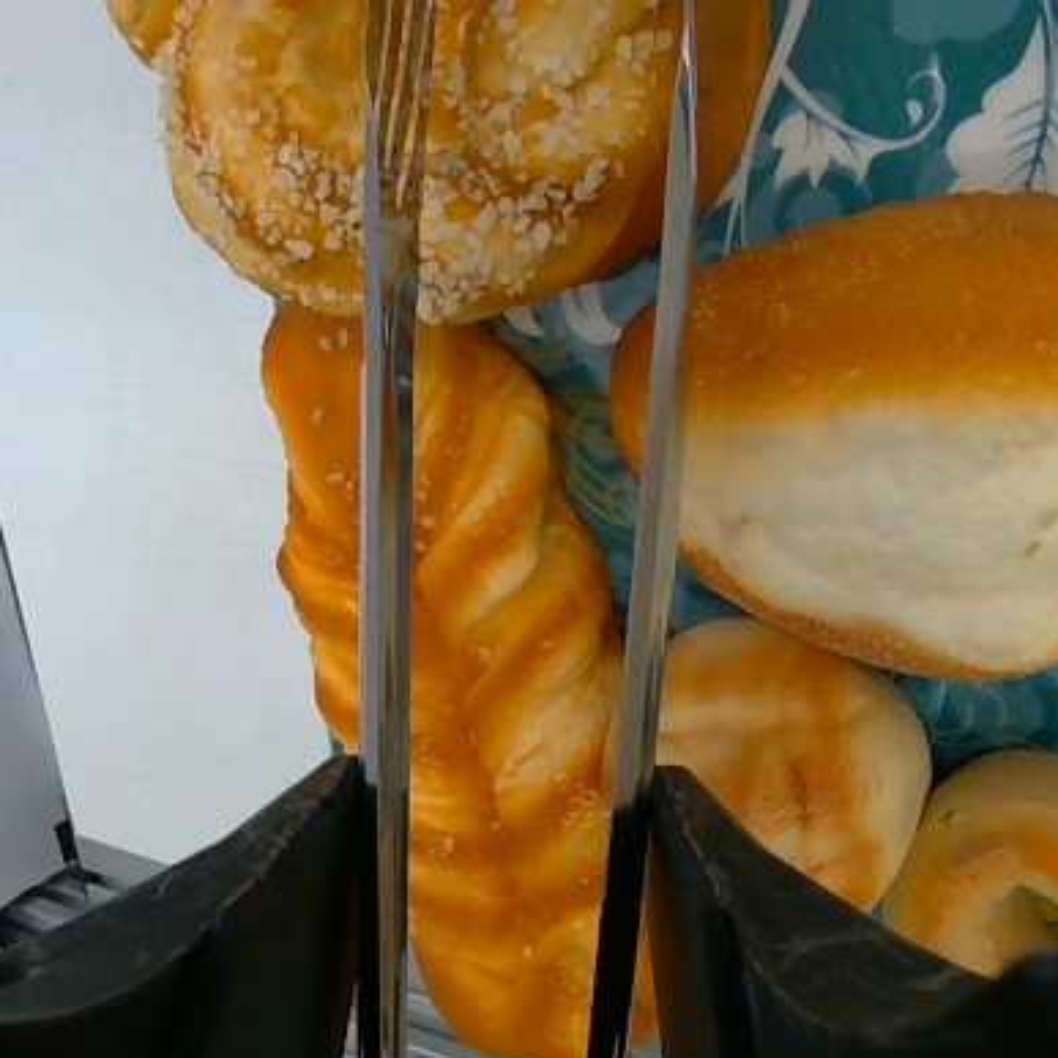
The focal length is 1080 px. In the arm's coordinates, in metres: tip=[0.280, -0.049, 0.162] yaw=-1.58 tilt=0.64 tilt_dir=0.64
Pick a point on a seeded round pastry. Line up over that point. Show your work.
Seeded round pastry: at (550, 94)
Spot straight below the gripper: (716, 583)
Error right in the picture ≈ -0.022 m
Error up in the picture ≈ 0.093 m
Picture right, in the arm's axes = (cos(yaw), sin(yaw)) = (cos(-1.58), sin(-1.58)) = (-0.009, -1.000)
Picture up, in the arm's axes = (-sin(yaw), cos(yaw)) = (1.000, -0.009)
Move = error right × picture right + error up × picture up = -0.022 × (-0.009, -1.000) + 0.093 × (1.000, -0.009) = (0.093, 0.021) m
New position = tip + move = (0.280, -0.049) + (0.093, 0.021) = (0.373, -0.028) m
Distance to move = √(0.093² + 0.021²) = 0.095 m
Lined up before the move (within 0.02 m)? 0.095 ≥ 0.02, so no
